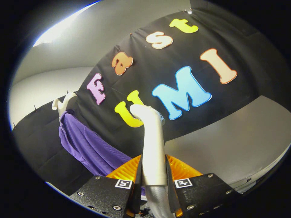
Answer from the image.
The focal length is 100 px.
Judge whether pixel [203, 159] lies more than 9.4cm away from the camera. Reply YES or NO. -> YES
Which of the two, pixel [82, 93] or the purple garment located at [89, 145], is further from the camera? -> Comparing pixel [82, 93] with the purple garment located at [89, 145], the object at greater depth is pixel [82, 93].
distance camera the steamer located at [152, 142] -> The scene depth at the steamer located at [152, 142] is 11.8cm.
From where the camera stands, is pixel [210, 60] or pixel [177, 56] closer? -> Of pixel [210, 60] and pixel [177, 56], the camera is closer to pixel [210, 60].
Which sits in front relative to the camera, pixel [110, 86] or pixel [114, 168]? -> Of pixel [110, 86] and pixel [114, 168], the shallower in depth is pixel [114, 168].
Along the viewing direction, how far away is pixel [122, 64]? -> The scene depth at pixel [122, 64] is 79.2cm.
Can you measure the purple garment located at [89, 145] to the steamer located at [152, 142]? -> The vector from the purple garment located at [89, 145] to the steamer located at [152, 142] has a length of 29.3cm.
